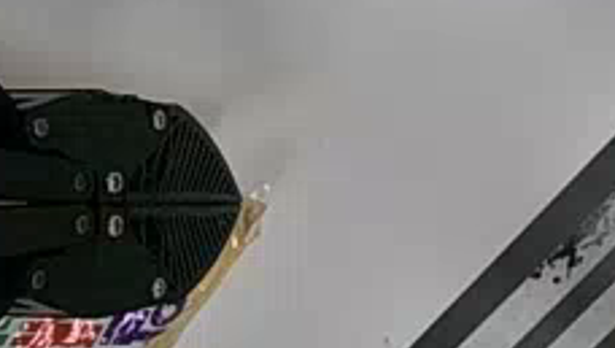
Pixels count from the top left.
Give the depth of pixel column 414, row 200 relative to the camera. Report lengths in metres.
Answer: About 0.355 metres.
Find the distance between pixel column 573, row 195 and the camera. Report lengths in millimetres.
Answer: Looks like 1936 millimetres.
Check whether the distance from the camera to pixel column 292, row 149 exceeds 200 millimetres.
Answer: Yes.
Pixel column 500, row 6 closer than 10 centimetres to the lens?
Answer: No.
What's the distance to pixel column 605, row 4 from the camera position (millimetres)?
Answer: 326 millimetres.
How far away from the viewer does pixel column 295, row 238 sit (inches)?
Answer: Looks like 13.0 inches.
